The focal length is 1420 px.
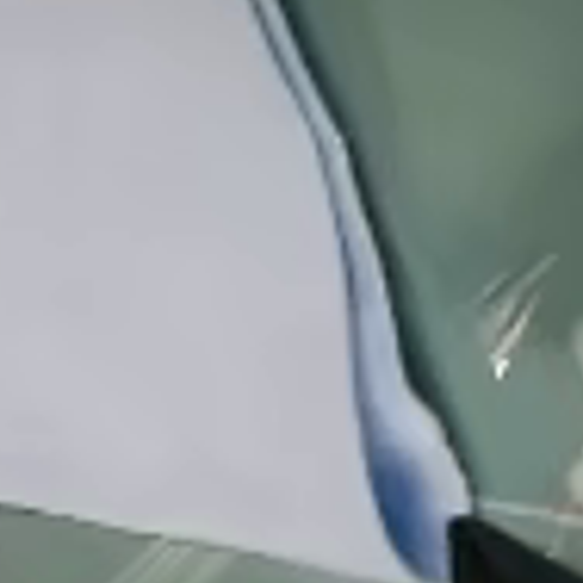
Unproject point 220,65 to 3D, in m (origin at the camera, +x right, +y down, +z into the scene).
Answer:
(-0.009, -0.030, 0.188)

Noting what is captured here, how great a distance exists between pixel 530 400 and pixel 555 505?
0.053 ft

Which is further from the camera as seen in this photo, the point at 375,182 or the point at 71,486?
the point at 71,486

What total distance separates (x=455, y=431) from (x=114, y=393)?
68 mm

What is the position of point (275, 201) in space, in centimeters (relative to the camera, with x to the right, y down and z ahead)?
(-0.2, -1.2, 19.3)

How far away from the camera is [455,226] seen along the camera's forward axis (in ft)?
0.58

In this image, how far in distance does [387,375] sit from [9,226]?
2.89 inches

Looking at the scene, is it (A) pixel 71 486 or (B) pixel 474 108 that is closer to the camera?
(B) pixel 474 108

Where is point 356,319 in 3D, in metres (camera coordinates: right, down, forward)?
(0.009, 0.004, 0.194)

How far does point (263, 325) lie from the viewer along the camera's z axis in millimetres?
207

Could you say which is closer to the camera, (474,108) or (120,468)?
(474,108)

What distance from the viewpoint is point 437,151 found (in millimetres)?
173

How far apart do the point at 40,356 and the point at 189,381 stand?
0.04m

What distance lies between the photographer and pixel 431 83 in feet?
0.56

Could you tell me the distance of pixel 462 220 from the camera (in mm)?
176

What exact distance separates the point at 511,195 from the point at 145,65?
57 millimetres

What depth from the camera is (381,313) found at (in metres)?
0.19

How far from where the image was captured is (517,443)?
0.616 ft

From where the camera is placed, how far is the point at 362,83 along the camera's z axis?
0.17m

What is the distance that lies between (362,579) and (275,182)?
7.0 centimetres

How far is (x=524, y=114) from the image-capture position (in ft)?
0.54
